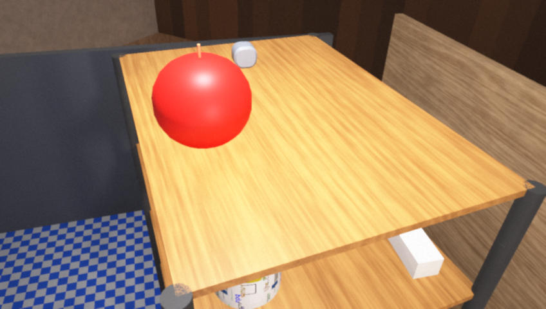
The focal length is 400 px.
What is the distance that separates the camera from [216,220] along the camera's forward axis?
0.27 metres

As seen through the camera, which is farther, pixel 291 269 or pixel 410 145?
pixel 291 269

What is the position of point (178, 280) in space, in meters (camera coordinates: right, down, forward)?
(-0.055, 0.073, 0.231)

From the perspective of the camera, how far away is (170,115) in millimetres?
301

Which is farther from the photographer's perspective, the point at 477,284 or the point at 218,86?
the point at 477,284

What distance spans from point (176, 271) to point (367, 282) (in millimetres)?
224

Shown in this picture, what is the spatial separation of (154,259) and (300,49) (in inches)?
17.89

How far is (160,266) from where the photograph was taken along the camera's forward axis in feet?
2.40

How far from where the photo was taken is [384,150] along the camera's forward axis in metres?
0.35

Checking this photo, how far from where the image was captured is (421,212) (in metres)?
0.28

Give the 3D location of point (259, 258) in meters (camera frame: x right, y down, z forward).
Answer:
(-0.009, 0.064, 0.246)

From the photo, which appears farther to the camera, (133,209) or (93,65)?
(133,209)

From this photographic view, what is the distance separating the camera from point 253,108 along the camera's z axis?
405mm

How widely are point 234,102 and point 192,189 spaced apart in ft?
0.24

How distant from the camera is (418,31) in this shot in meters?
0.88

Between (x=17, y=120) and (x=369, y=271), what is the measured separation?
2.550 ft

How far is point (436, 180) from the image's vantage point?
315 mm
